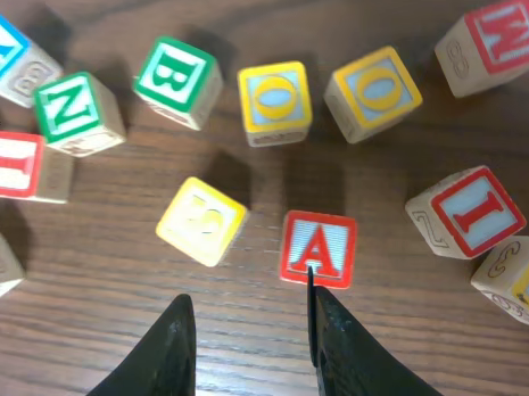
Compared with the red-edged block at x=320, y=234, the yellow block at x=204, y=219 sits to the left in the photo.
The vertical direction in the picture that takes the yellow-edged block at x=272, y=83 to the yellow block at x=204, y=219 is down.
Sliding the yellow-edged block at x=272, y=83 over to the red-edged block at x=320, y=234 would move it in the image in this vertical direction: down.
